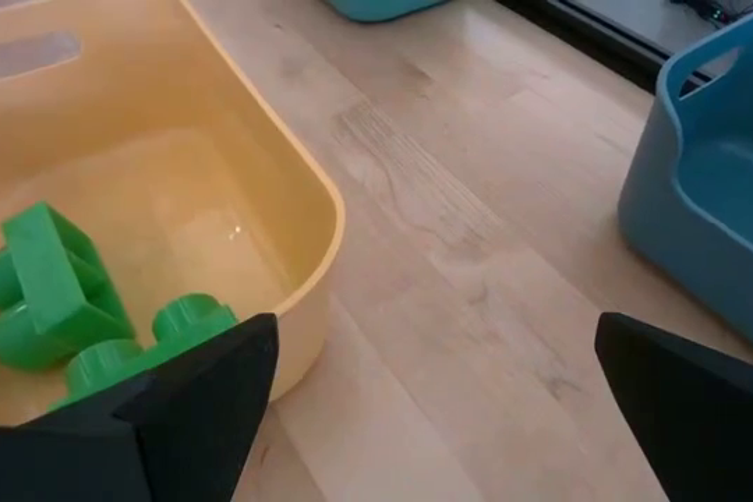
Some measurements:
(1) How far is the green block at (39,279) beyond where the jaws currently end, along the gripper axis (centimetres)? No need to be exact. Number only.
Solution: 5
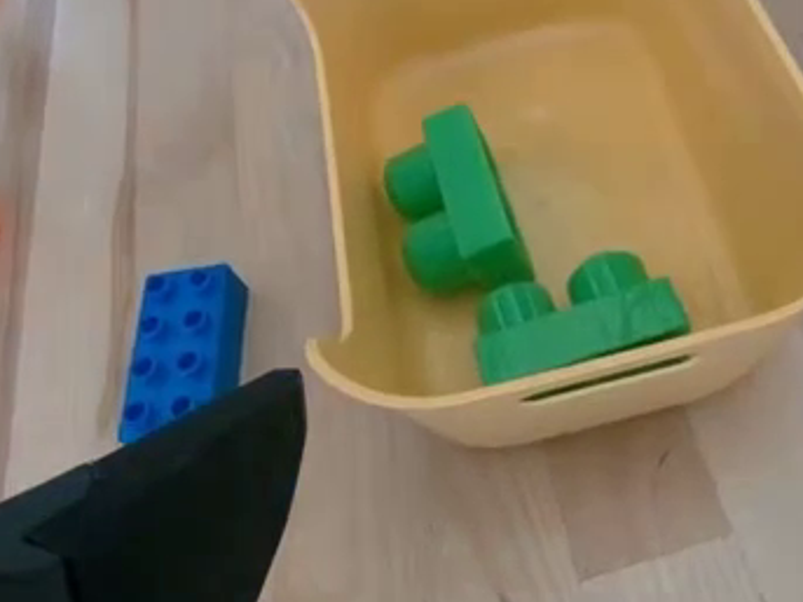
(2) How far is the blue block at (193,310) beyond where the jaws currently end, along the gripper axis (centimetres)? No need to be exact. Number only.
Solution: 14
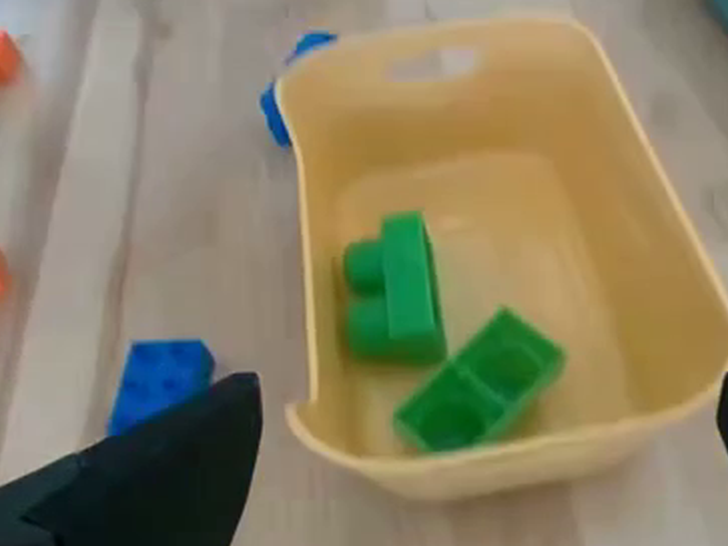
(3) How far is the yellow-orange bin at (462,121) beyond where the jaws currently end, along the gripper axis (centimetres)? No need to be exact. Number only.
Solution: 23
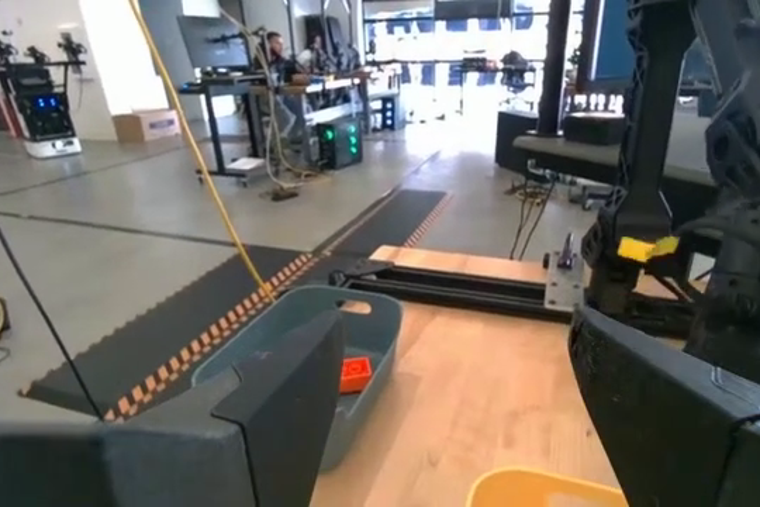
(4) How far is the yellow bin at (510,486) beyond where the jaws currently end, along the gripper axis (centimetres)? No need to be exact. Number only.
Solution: 14
